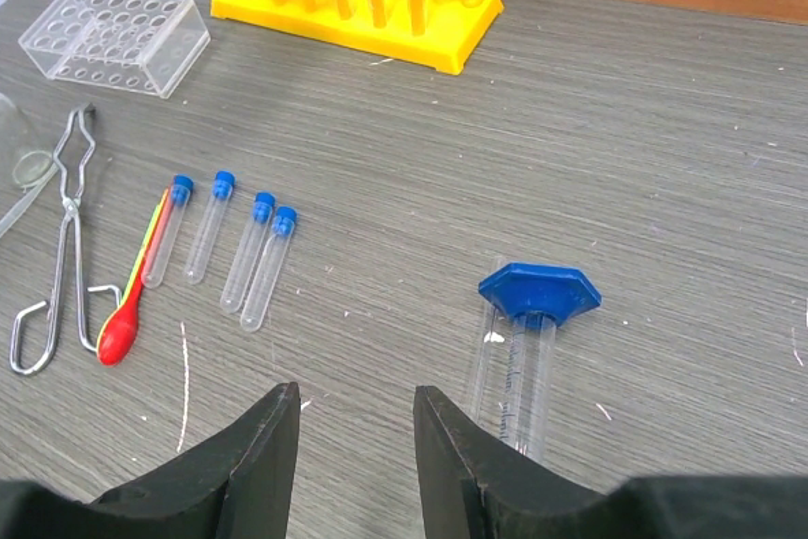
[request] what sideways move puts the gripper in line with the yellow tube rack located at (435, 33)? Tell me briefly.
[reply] Estimate: 5 centimeters to the right.
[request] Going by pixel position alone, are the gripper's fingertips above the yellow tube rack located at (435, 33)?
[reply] No.
